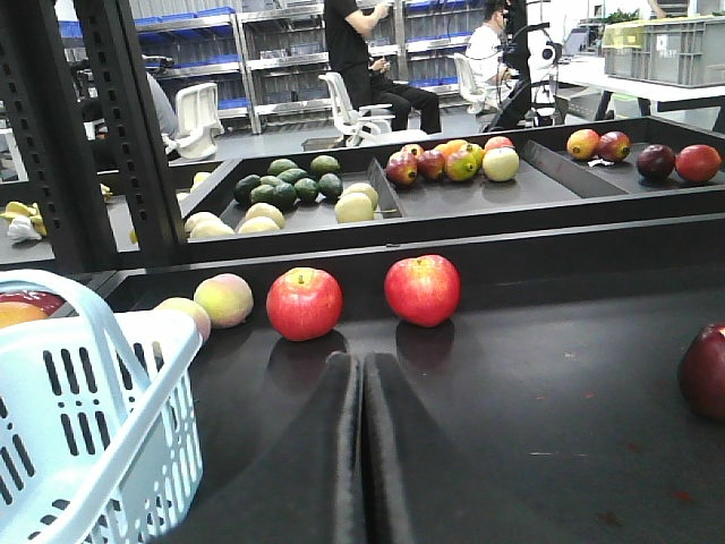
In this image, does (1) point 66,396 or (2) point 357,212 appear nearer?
(1) point 66,396

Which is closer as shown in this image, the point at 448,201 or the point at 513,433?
the point at 513,433

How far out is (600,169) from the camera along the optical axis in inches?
52.29

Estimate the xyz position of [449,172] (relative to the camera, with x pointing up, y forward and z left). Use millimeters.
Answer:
(198, 1352, -216)

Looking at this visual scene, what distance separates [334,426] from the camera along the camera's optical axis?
0.09 meters

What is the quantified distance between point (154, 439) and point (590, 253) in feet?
2.09

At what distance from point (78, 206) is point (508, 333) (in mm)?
645

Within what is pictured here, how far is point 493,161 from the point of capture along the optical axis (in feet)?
4.29

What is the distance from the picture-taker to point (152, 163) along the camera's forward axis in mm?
817

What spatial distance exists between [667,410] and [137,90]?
0.75 m

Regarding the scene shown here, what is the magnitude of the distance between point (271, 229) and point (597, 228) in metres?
0.52

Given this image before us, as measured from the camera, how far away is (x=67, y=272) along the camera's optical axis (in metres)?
0.86

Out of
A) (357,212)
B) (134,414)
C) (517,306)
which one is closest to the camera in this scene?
(134,414)

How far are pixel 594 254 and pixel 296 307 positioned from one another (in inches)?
17.03

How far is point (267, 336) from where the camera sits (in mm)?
746

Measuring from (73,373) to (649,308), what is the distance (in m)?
0.65

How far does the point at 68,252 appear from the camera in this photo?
2.786 ft

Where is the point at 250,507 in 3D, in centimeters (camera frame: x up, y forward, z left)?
(-2.9, 6.4, 1.2)

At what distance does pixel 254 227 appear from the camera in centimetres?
97.1

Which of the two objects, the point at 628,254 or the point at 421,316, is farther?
the point at 628,254

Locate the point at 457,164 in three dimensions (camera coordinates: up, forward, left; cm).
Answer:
(21.5, 133.7, -23.3)

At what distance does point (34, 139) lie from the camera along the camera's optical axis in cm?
78.9

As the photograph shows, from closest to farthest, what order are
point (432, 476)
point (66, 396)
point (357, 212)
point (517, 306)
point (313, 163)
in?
point (432, 476), point (66, 396), point (517, 306), point (357, 212), point (313, 163)
